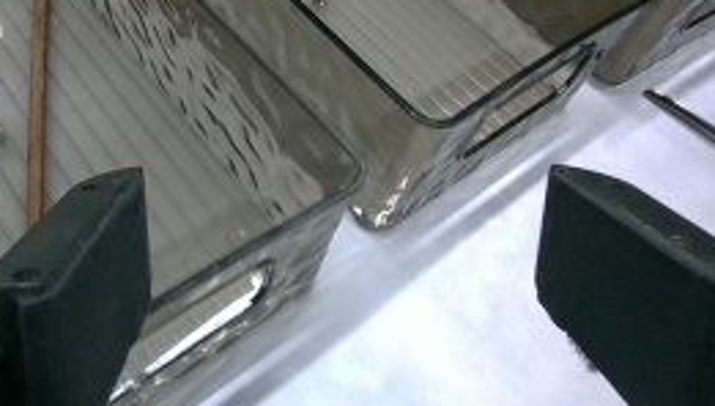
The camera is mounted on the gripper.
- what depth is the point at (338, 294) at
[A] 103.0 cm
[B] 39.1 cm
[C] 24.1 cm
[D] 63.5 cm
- [C] 24.1 cm
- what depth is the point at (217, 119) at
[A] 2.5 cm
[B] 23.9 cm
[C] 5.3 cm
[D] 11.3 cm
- [B] 23.9 cm
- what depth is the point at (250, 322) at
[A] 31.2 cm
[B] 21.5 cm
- [B] 21.5 cm
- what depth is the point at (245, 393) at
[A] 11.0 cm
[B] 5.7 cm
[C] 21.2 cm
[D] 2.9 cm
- [C] 21.2 cm
